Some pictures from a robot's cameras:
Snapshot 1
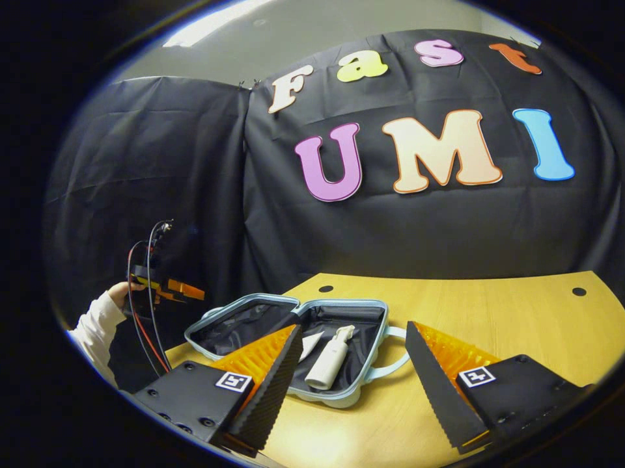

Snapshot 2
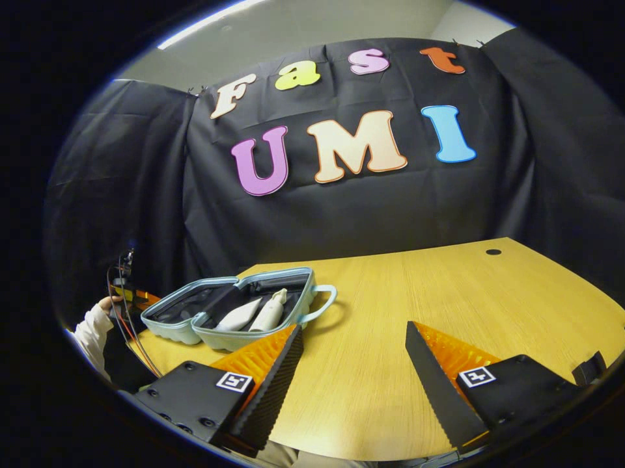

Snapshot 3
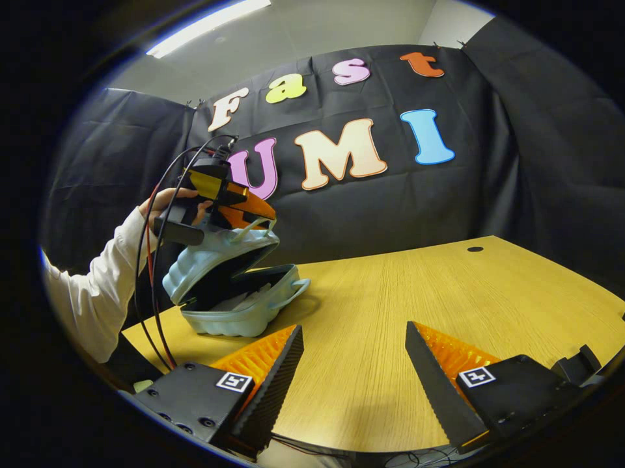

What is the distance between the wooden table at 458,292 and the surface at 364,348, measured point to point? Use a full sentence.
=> The Euclidean distance from the wooden table at 458,292 to the surface at 364,348 measures 241 millimeters.
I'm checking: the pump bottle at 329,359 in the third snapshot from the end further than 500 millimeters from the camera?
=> Nope
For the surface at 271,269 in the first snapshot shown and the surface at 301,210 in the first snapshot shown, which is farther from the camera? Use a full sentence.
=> When the surface at 271,269 in the first snapshot shown and the surface at 301,210 in the first snapshot shown are compared by camera distance, the farther is the surface at 271,269 in the first snapshot shown.
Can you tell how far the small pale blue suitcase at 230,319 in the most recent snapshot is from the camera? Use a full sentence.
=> From where the picture was taken, the small pale blue suitcase at 230,319 in the most recent snapshot is about 354 millimeters away.
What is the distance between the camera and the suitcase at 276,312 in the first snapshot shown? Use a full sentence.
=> Relative to the camera, the suitcase at 276,312 in the first snapshot shown sits at a depth of 566 millimeters.
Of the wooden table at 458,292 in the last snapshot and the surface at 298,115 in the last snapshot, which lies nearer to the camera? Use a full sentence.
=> Between the wooden table at 458,292 in the last snapshot and the surface at 298,115 in the last snapshot, the lens is nearest to the wooden table at 458,292 in the last snapshot.
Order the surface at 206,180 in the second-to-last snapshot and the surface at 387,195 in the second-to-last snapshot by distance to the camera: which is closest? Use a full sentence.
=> The surface at 206,180 in the second-to-last snapshot and the surface at 387,195 in the second-to-last snapshot differ in depth, and the closer of them is the surface at 387,195 in the second-to-last snapshot.
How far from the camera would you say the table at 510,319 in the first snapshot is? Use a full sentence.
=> The estimated depth of the table at 510,319 in the first snapshot from the camera is 307 millimeters.
